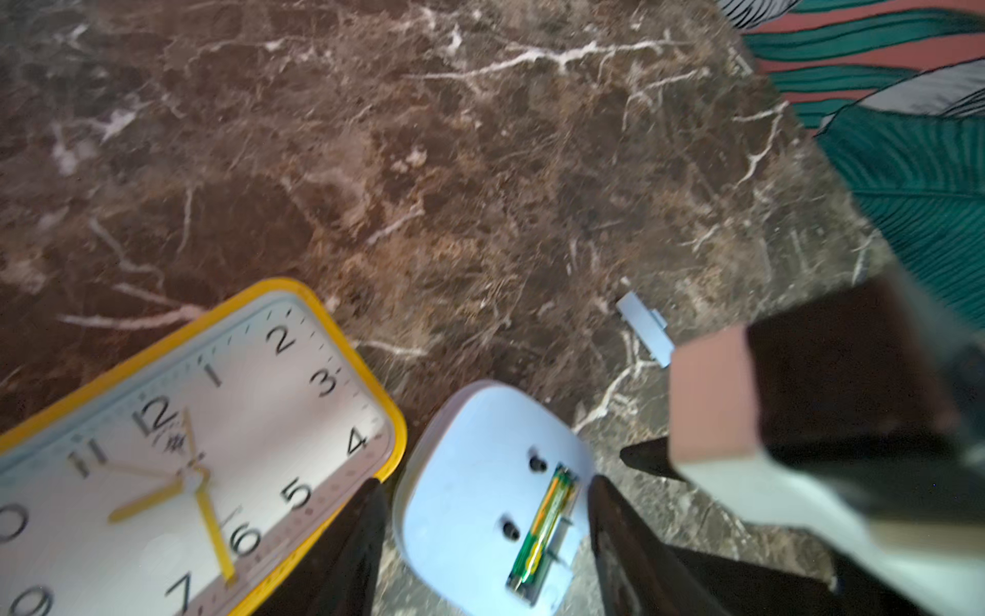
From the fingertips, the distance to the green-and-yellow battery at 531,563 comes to ten centimetres.
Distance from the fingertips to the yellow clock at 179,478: thirteen centimetres.
